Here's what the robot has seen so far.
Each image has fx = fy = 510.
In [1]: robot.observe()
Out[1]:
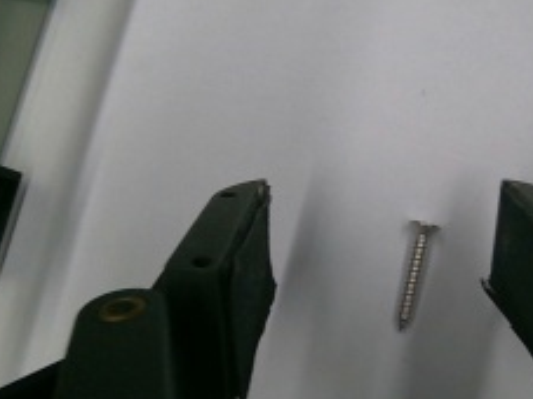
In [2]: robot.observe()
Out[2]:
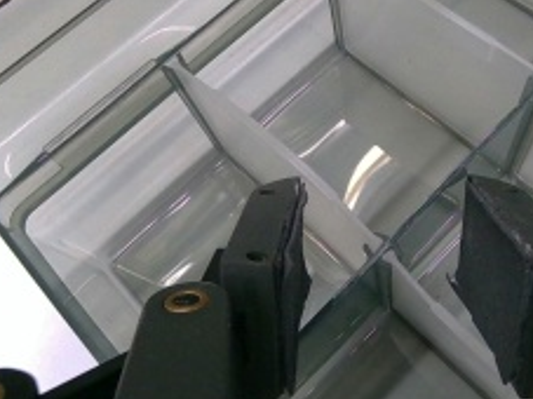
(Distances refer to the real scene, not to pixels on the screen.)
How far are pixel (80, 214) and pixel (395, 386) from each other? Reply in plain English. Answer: The direct distance between pixel (80, 214) and pixel (395, 386) works out to 10.0 cm.
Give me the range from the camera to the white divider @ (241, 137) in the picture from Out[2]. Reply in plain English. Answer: The white divider @ (241, 137) in the picture from Out[2] appears at a camera distance of 12.4 cm.
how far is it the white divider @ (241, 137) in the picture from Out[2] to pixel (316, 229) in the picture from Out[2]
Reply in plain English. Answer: The vector from the white divider @ (241, 137) in the picture from Out[2] to pixel (316, 229) in the picture from Out[2] has a length of 3.0 cm.
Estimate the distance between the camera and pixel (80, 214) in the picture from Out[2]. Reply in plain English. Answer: The camera sees pixel (80, 214) in the picture from Out[2] at a depth of 15.6 cm.
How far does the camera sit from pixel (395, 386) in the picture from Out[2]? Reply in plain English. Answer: The estimated depth of pixel (395, 386) in the picture from Out[2] from the camera is 11.6 cm.
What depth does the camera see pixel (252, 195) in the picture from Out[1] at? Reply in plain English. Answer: Relative to the camera, pixel (252, 195) in the picture from Out[1] sits at a depth of 9.0 cm.
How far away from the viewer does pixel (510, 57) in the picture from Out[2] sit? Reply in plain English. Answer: The estimated depth of pixel (510, 57) in the picture from Out[2] from the camera is 9.7 cm.
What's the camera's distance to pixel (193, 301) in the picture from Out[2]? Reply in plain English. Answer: Pixel (193, 301) in the picture from Out[2] is at a depth of 6.7 cm.
